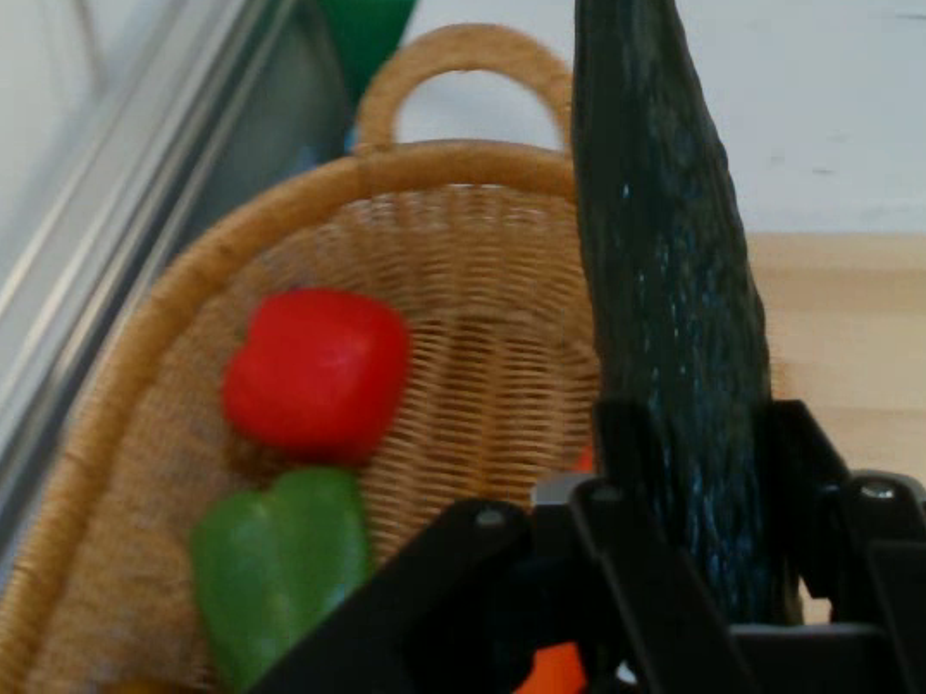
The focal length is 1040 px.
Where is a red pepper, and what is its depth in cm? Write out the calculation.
Pixel: (315, 379)
Endpoints: (284, 452), (354, 294)
Span in the image = √((354 - 284)² + (452 - 294)²) = 173 px
Actual span ≈ 6.8 cm
Depth = focal length · actual span / span in the image = 1040 · 6.8 / 173 = 40.9 cm
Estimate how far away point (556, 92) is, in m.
0.42
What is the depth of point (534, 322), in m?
0.47
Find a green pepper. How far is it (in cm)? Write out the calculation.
Pixel: (277, 555)
Endpoints: (196, 602), (369, 550)
Span in the image = √((369 - 196)² + (602 - 550)²) = 181 px
Actual span ≈ 6.1 cm
Depth = focal length · actual span / span in the image = 1040 · 6.1 / 181 = 35.0 cm
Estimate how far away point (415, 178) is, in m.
0.46
